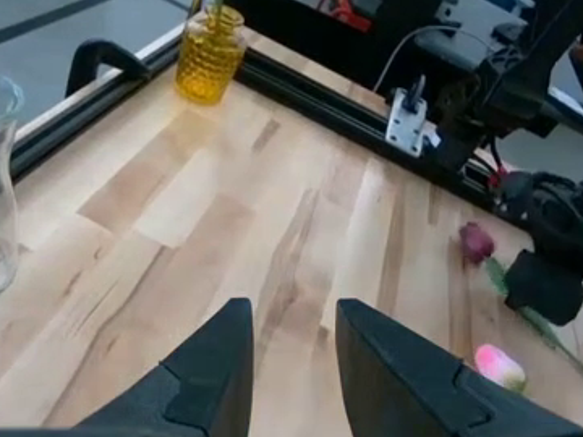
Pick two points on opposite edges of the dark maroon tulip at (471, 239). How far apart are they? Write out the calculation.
Actual span ≈ 4.6 cm
Edges: (461, 226), (485, 259)
Span in pixels = √((485 - 461)² + (259 - 226)²) = 41 px
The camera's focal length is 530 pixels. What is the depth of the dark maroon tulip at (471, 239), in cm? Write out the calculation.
Depth = focal length · actual span / span in pixels = 530 · 4.6 / 41 = 59.5 cm
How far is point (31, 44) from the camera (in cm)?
214.9
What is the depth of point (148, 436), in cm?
3.6
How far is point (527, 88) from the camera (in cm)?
57.3
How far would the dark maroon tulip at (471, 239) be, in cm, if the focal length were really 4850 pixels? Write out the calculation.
Depth = focal length · actual span / span in pixels = 4850 · 4.6 / 41 = 544.1 cm
